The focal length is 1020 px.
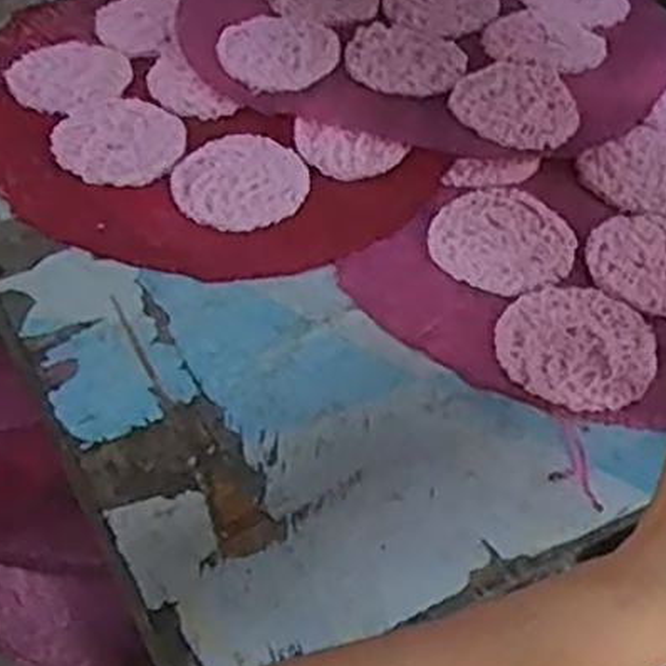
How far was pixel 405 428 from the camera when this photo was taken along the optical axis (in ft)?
1.59

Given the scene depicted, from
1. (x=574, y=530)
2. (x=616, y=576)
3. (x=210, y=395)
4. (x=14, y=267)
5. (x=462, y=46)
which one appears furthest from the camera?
(x=462, y=46)

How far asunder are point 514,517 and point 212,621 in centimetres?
13.8

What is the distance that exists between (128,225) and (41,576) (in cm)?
26.1

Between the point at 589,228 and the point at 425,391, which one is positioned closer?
the point at 425,391

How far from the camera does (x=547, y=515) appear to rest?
1.470ft

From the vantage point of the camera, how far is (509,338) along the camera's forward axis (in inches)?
20.49

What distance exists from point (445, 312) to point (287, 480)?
132mm

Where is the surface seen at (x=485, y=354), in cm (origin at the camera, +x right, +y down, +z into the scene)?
(7.7, 1.1, 51.5)

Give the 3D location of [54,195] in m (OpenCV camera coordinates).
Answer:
(-0.163, -0.080, 0.602)

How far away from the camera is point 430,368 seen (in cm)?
51.0

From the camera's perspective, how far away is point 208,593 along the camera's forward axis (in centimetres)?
42.3

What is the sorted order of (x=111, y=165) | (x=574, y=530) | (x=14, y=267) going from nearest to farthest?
(x=574, y=530) < (x=14, y=267) < (x=111, y=165)

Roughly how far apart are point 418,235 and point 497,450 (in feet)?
0.49

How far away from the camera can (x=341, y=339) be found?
529 mm

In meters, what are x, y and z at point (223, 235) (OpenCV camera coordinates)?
(-0.062, -0.056, 0.587)

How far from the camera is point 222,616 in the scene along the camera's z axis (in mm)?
417

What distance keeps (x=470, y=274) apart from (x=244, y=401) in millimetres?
147

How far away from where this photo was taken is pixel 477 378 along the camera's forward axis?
1.666 feet

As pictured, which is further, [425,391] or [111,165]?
[111,165]

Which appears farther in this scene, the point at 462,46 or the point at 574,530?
the point at 462,46

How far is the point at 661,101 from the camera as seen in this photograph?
0.66m

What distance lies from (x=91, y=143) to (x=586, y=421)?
0.34 meters
